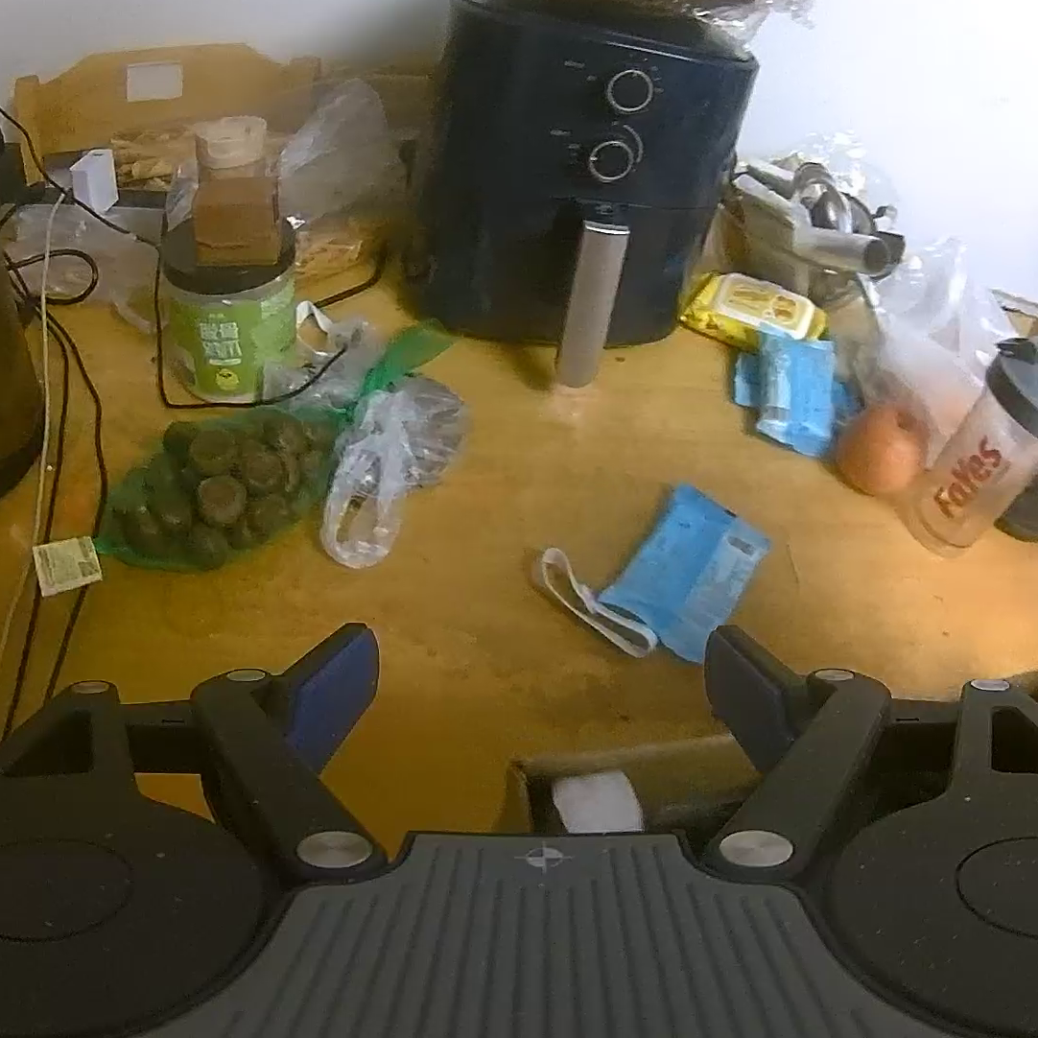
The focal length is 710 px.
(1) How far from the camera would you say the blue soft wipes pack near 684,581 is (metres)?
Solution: 0.453 m.
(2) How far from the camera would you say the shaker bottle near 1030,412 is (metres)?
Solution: 0.421 m.
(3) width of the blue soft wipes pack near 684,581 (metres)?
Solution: 0.074 m.
